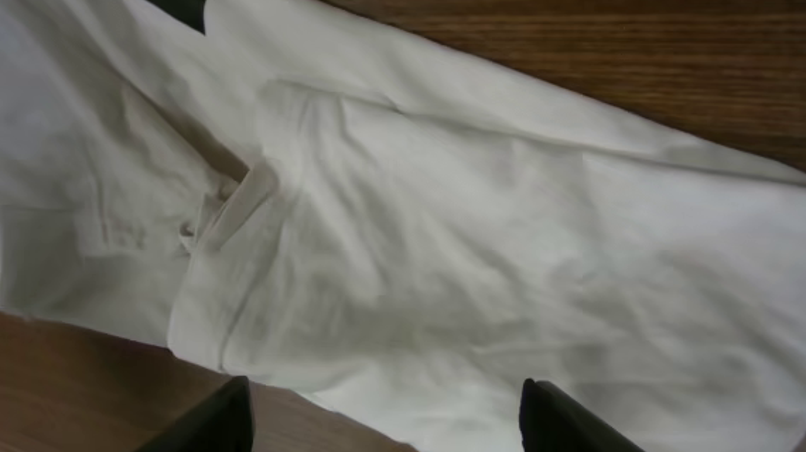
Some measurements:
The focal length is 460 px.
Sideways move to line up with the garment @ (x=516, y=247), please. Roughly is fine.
right by 5 centimeters
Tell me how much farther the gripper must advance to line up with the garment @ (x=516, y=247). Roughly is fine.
approx. 9 centimeters
